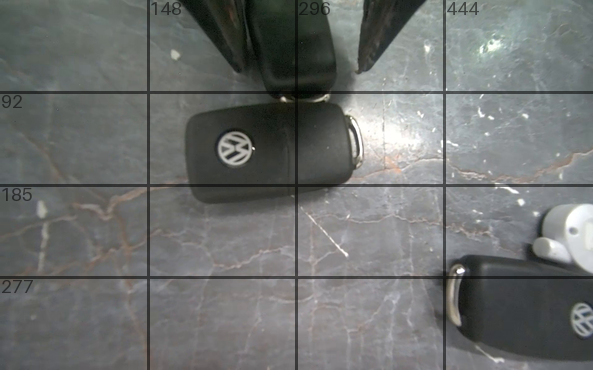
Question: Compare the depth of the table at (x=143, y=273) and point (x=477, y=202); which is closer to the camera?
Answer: the table at (x=143, y=273)

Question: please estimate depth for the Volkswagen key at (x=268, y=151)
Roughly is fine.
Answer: 8cm

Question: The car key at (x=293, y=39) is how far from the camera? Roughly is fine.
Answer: 8cm

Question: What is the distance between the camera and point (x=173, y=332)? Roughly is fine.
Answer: 8cm

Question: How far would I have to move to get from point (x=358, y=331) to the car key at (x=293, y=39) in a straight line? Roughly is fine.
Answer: 12cm

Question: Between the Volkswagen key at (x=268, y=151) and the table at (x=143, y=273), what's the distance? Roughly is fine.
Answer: 7cm

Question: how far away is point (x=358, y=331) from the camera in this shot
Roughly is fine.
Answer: 9cm

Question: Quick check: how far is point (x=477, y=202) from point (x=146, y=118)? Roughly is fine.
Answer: 16cm

